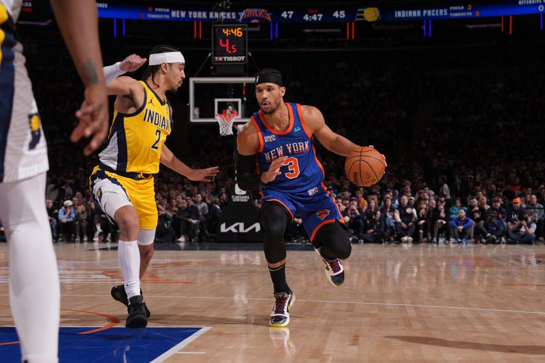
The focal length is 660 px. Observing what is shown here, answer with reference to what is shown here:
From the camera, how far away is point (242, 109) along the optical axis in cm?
1491

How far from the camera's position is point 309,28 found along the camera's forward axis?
26031 mm

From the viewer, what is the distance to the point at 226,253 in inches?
495

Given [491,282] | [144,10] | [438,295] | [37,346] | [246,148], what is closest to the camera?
[37,346]

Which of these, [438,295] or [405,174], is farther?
[405,174]

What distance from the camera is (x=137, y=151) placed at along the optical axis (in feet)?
16.2

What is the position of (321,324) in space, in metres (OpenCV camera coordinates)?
(0.34, 1.00, 4.58)

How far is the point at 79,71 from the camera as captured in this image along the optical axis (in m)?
1.93

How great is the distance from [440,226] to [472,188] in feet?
8.50

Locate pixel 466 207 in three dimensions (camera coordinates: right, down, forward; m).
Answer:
(5.02, 0.67, 16.98)

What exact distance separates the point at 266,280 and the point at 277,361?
419cm

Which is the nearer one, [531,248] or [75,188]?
[531,248]

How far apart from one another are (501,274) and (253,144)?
186 inches

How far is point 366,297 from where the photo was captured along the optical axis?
603cm

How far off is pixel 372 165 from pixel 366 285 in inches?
97.3

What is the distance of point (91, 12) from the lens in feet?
6.32

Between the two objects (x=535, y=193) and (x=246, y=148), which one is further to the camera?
(x=535, y=193)

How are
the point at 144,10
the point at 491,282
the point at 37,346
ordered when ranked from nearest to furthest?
1. the point at 37,346
2. the point at 491,282
3. the point at 144,10

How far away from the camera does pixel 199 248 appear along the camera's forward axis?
45.4 feet

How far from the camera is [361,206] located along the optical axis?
54.1 ft

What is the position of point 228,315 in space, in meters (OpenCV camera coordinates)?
(-0.34, 1.02, 5.01)

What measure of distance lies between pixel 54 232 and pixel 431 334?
14.1 m

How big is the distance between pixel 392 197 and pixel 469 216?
77.1 inches
